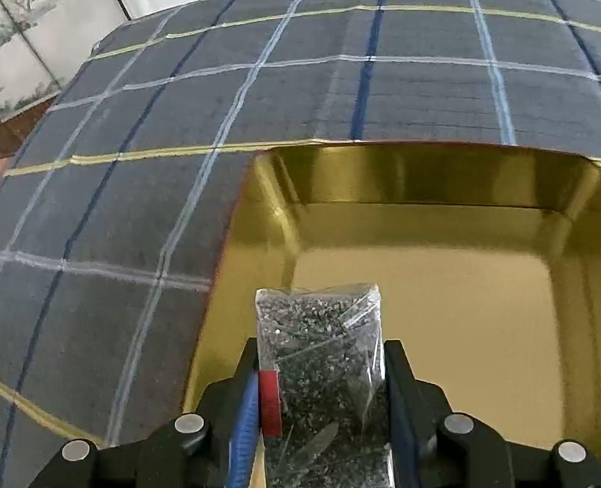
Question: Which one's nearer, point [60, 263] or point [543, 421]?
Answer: point [543, 421]

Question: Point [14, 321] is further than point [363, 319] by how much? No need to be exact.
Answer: about 0.14 m

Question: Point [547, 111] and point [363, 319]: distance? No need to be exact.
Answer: about 0.24 m

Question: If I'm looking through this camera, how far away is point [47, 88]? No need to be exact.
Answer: about 1.22 m

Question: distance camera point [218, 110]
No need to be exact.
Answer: about 0.31 m

